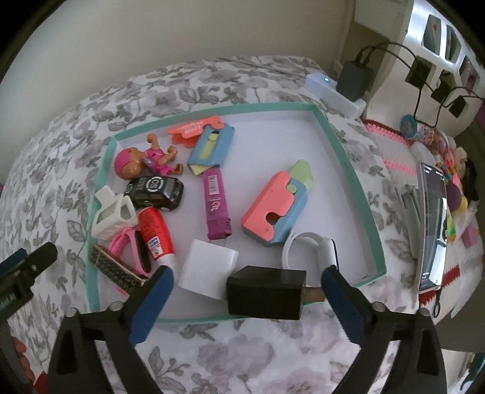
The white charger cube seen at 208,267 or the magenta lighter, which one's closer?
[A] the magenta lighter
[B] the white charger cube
[B] the white charger cube
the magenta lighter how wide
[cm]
1.8 cm.
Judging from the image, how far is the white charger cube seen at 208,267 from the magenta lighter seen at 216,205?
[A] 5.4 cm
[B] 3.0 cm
[A] 5.4 cm
